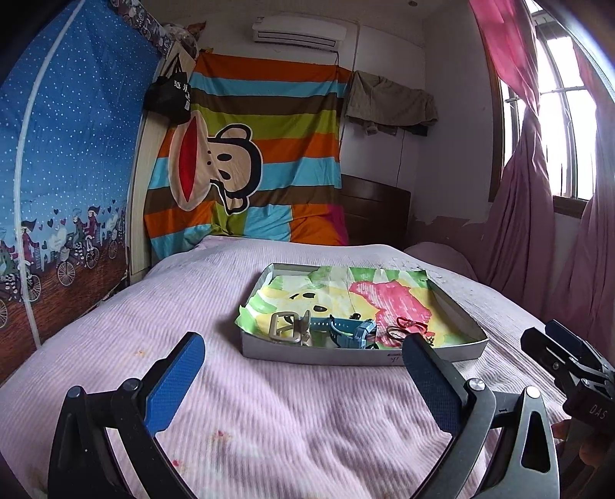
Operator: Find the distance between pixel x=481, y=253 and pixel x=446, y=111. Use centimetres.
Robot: 119.7 cm
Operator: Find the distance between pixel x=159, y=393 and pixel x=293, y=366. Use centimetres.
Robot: 21.1 cm
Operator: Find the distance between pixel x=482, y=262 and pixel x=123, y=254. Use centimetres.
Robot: 191.5 cm
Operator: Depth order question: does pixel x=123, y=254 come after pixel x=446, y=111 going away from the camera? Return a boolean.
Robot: false
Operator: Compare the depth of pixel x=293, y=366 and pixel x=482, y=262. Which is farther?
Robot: pixel x=482, y=262
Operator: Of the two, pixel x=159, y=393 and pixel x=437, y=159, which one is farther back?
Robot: pixel x=437, y=159
